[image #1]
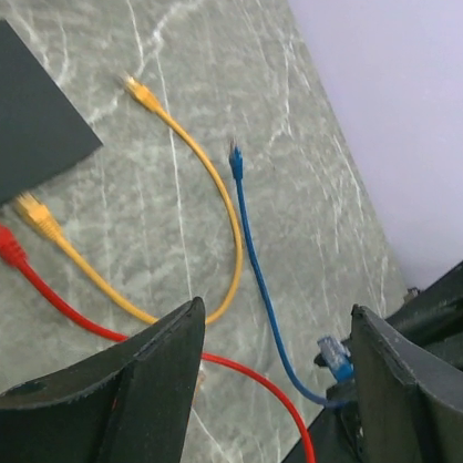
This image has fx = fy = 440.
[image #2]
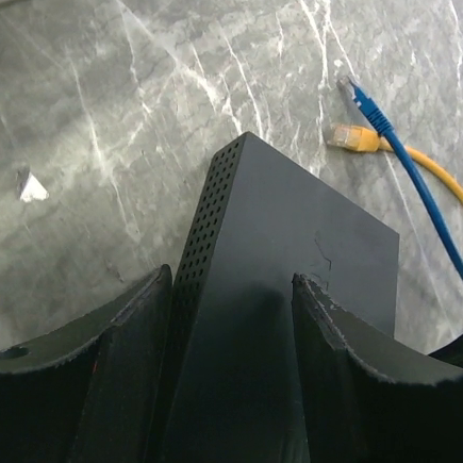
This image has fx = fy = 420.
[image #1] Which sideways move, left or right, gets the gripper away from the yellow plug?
right
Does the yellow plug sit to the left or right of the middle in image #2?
right
